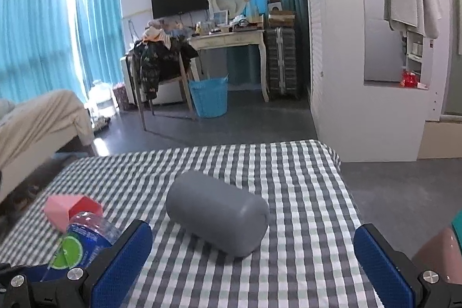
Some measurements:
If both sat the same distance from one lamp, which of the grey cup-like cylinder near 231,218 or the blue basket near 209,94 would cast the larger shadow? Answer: The blue basket.
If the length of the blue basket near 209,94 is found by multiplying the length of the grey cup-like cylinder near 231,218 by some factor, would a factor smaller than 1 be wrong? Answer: Yes.
